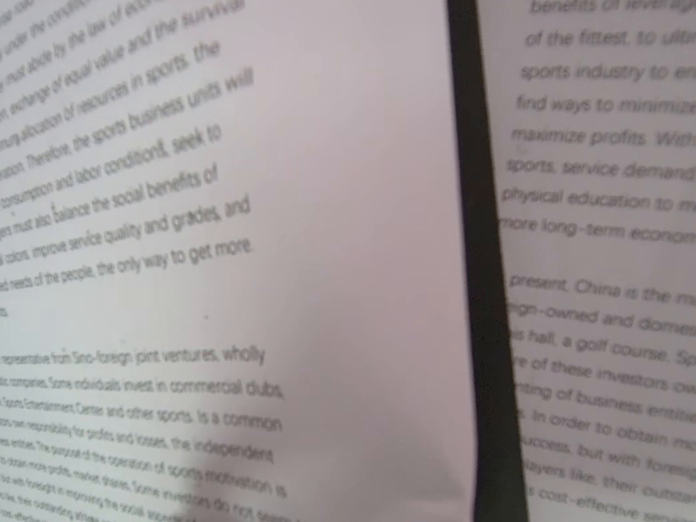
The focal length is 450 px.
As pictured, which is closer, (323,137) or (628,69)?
(323,137)

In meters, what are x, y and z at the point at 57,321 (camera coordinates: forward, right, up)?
(0.102, -0.071, -0.014)

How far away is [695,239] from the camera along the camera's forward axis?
11.0 centimetres

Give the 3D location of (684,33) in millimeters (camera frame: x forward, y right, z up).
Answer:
(107, 69, 44)

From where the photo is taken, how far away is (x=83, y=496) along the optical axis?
10.9 centimetres

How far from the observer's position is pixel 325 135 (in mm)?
82

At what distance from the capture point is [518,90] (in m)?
0.11

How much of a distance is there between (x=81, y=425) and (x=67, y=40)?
83mm

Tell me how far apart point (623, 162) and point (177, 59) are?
0.318 ft

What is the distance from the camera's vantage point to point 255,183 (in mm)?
82

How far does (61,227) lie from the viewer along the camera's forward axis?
0.318 feet

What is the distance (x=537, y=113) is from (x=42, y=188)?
11.5 cm

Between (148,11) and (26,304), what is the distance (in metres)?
0.07

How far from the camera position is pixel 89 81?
8.9cm

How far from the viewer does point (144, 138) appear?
0.09 metres

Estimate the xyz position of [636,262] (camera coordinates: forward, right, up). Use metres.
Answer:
(0.112, 0.065, -0.001)

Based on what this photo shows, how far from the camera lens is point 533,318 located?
11.6 cm

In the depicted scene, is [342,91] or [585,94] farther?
[585,94]

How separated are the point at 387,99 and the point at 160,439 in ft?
0.28

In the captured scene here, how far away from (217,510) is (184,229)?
2.46 inches

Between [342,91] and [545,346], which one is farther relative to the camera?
[545,346]
